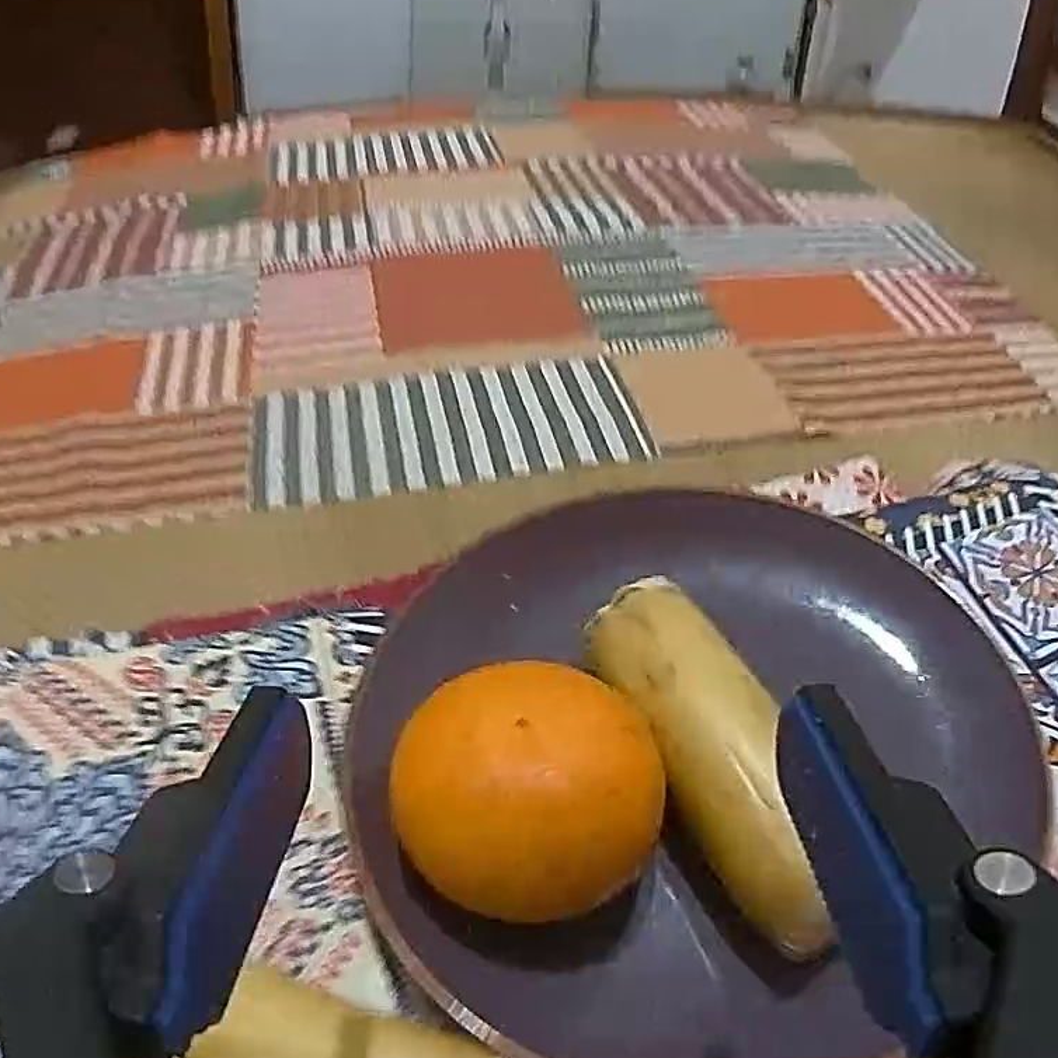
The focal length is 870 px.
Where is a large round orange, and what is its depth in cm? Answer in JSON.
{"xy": [526, 775], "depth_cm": 17.5}
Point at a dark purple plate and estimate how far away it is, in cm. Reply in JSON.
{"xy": [651, 1002], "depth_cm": 17.7}
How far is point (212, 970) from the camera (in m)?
0.067
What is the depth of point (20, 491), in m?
0.569
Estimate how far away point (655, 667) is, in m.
0.221
